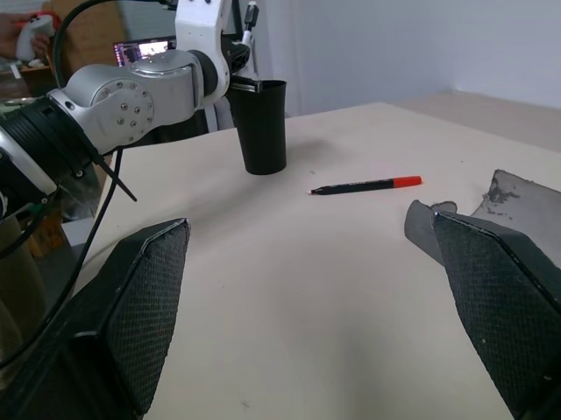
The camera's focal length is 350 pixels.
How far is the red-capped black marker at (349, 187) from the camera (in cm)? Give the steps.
Actual span ≈ 13.2 cm
Opposite edges: (308, 192), (422, 180)
Span in pixels = √((422 − 308)² + (192 − 180)²) = 115 px
Distance from the camera = focal length × actual span ÷ span in pixels = 350 × 13.2 ÷ 115 = 40.2 cm
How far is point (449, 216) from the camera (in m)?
0.09
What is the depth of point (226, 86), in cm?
35.4
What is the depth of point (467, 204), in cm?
34.9
